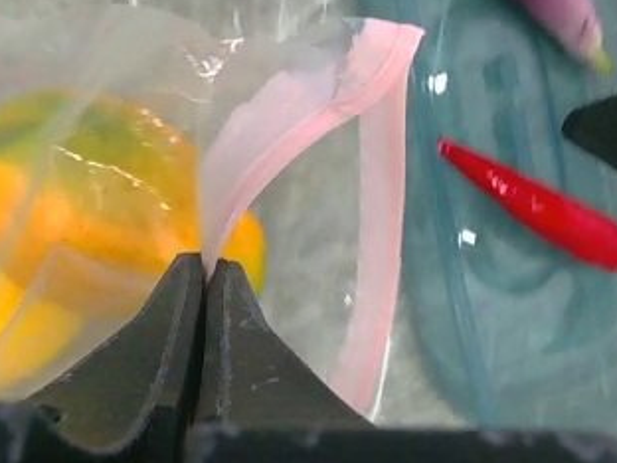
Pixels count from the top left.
### Could you estimate how far the spot at (267,311) is from the camera in m? Round it. Answer in JSON.
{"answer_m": 0.39}

### Not the pixel distance, the real one: how far is the spot at (4,8) from the spot at (453,305) in m? Round it. Answer in JSON.
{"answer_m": 0.28}

### How far back from the lens is the spot at (4,8) in m? Round it. Answer in JSON.
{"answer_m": 0.32}

### From where this photo was taken, how far away is the spot at (453,305) in m? Round it. Answer in JSON.
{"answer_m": 0.43}

### Which one is more distant from the lens: the spot at (404,438) or the spot at (461,248)? Answer in JSON.
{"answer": "spot at (461,248)"}

